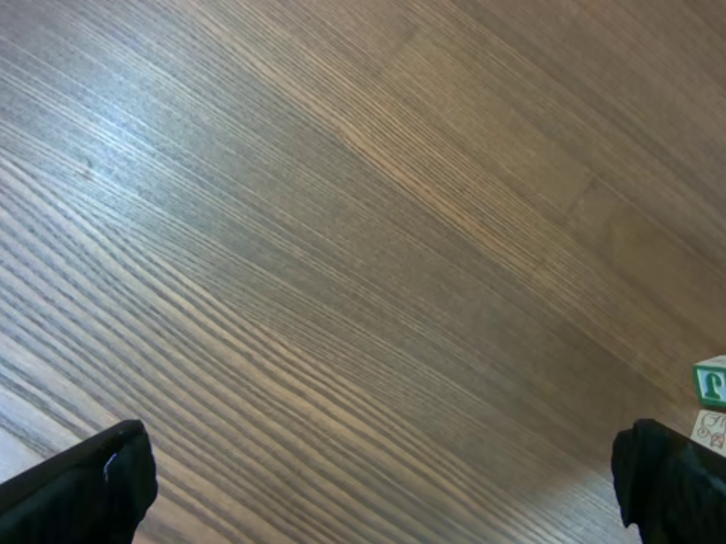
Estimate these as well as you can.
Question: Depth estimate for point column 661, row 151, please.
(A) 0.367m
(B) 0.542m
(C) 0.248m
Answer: A

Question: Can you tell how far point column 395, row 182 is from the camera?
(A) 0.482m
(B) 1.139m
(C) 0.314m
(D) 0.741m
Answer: C

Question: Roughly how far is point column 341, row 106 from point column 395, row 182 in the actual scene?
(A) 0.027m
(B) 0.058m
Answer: B

